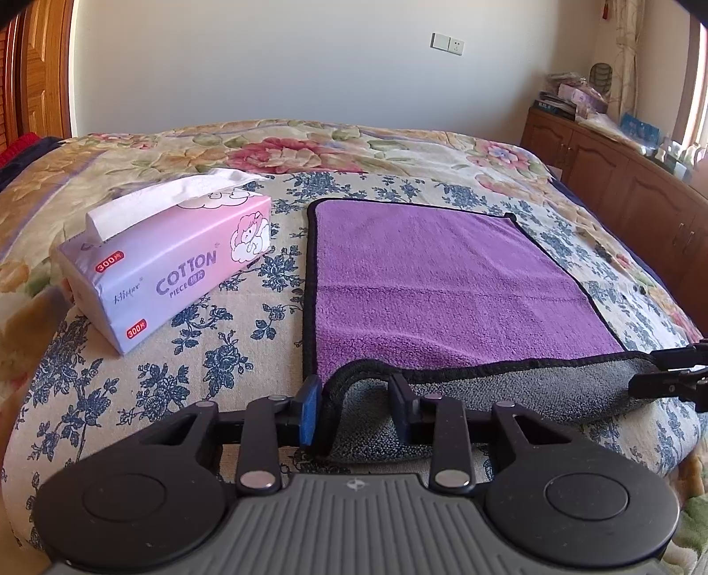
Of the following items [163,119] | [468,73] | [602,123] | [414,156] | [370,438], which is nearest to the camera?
[370,438]

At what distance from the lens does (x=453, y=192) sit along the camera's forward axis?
490mm

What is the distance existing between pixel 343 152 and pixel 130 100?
4.565ft

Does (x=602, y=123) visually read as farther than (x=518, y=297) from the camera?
Yes

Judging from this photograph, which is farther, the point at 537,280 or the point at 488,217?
the point at 488,217

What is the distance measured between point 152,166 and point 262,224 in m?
0.461

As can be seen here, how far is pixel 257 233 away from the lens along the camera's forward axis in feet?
0.835

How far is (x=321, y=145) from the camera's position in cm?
67.5

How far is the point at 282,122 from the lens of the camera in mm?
758

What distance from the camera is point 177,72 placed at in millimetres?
1100

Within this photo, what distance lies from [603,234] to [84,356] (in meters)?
0.869

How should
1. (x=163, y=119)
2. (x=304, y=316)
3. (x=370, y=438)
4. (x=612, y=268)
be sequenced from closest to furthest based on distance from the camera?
1. (x=370, y=438)
2. (x=304, y=316)
3. (x=612, y=268)
4. (x=163, y=119)

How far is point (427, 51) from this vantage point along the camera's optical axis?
4.109 feet

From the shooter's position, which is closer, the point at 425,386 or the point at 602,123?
the point at 425,386

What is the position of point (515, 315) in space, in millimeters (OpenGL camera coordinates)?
(133, -8, -256)

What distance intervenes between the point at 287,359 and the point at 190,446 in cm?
12.8

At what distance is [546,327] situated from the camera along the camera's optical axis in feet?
0.817

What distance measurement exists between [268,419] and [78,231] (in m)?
0.426

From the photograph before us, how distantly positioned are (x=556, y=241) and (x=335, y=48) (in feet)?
4.642

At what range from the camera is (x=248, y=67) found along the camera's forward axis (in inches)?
46.58

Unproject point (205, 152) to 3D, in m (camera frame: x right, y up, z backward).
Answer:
(-0.320, 0.322, -0.584)

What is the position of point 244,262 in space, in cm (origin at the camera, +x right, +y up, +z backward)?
(-9.1, 3.5, -25.2)

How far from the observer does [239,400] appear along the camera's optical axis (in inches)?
6.60
